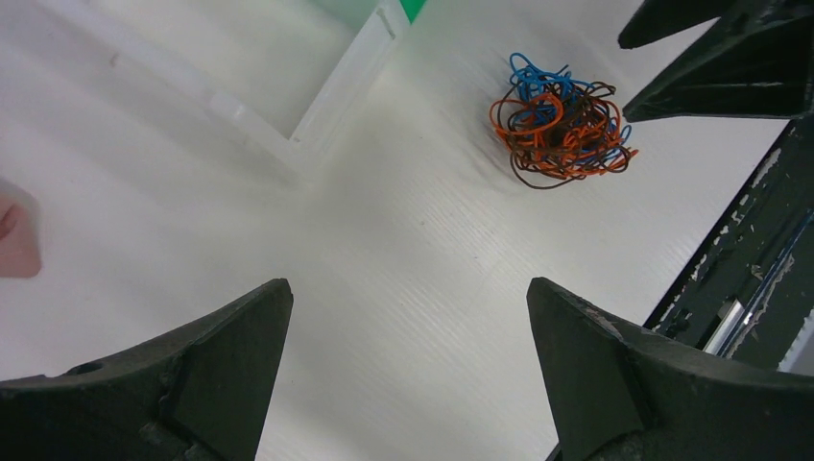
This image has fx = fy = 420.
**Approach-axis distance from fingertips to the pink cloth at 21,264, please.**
55 mm

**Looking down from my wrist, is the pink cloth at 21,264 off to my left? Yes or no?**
yes

